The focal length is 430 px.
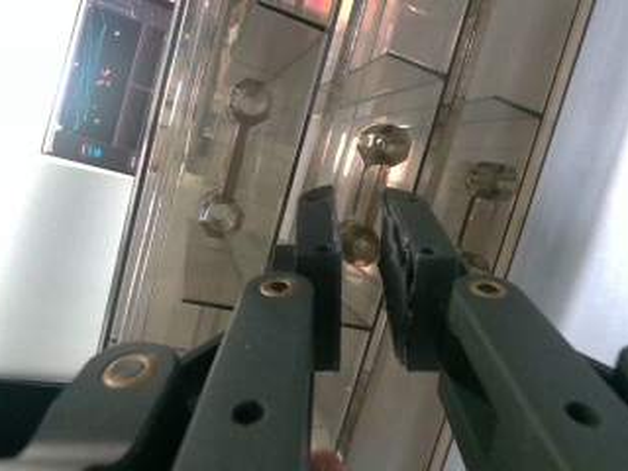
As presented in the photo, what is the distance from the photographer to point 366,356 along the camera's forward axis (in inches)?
4.37

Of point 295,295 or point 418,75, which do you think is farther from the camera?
point 418,75

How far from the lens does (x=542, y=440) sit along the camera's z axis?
0.154 feet

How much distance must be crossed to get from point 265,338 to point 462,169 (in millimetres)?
68

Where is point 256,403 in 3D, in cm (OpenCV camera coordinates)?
(-0.7, 2.1, 5.3)

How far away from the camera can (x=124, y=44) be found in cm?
126.5

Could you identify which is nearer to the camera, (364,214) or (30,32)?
(364,214)

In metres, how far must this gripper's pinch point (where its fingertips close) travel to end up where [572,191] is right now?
0.062

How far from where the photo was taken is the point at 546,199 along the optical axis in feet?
0.395

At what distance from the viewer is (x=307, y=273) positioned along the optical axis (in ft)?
0.267

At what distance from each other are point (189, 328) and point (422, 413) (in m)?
0.072

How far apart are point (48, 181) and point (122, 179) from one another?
199 millimetres

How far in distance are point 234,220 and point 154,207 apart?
16 millimetres

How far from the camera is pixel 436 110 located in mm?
100

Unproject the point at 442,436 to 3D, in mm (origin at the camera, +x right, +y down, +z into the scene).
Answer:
(38, 60, 124)

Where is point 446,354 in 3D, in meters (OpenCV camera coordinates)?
(0.025, 0.022, 0.078)

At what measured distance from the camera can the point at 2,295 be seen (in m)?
1.255

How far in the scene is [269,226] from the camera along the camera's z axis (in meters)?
0.095

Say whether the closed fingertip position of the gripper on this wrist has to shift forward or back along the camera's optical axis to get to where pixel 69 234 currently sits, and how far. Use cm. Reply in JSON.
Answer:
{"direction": "forward", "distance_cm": 119.8}

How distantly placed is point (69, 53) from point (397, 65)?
55.94 inches

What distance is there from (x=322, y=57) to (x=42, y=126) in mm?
1419

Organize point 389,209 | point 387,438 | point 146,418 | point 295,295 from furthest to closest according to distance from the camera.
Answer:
point 387,438, point 389,209, point 295,295, point 146,418

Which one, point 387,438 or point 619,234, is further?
point 387,438

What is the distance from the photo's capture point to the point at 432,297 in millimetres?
81

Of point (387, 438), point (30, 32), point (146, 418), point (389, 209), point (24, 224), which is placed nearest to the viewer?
point (146, 418)

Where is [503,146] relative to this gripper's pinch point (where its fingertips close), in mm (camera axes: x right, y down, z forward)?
(42, -20, 6)

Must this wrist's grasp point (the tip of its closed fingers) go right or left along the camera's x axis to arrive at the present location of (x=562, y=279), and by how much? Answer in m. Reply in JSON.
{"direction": "right", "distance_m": 0.057}
